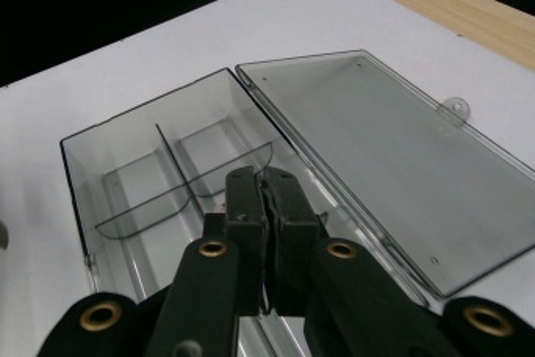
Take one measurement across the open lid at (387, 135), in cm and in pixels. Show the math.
Actual span: about 18.5 cm
Edges: (309, 56), (511, 259)
Span in pixels = sqrt((511 - 309)^2 + (259 - 56)^2) = 286 px
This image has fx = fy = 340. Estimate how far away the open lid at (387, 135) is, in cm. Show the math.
Distance = focal length * actual span / span in pixels = 340 * 18.5 / 286 = 22.0 cm
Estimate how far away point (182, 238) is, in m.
0.213
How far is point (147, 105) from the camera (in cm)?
22.7
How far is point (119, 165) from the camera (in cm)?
25.5
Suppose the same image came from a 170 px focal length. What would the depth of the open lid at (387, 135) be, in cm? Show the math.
Distance = focal length * actual span / span in pixels = 170 * 18.5 / 286 = 11.0 cm
